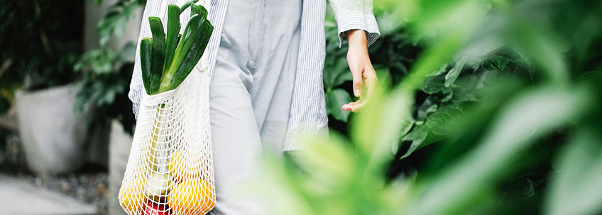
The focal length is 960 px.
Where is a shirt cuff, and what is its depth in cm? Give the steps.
Location: (358, 24)
Edge pixels: (336, 20), (380, 31)
Span in the image = sqrt((380 - 336)**2 + (31 - 20)**2) = 45 px
True span ~ 10.3 cm
Distance from the camera = focal length * true span / span in the image = 960 * 10.3 / 45 = 219.7 cm
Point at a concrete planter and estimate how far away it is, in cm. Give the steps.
Location: (51, 129)
Edge pixels: (42, 89), (61, 172)
Span in the image = sqrt((61 - 42)**2 + (172 - 89)**2) = 85 px
True span ~ 43.5 cm
Distance from the camera = focal length * true span / span in the image = 960 * 43.5 / 85 = 491.3 cm
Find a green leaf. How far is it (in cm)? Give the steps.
Location: (157, 53)
Edge pixels: (156, 93), (157, 17)
Span in the image = sqrt((157 - 156)**2 + (93 - 17)**2) = 76 px
True span ~ 15.3 cm
Distance from the camera = focal length * true span / span in the image = 960 * 15.3 / 76 = 193.3 cm
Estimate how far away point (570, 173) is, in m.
1.013
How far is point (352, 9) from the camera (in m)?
2.212
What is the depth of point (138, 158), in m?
2.062
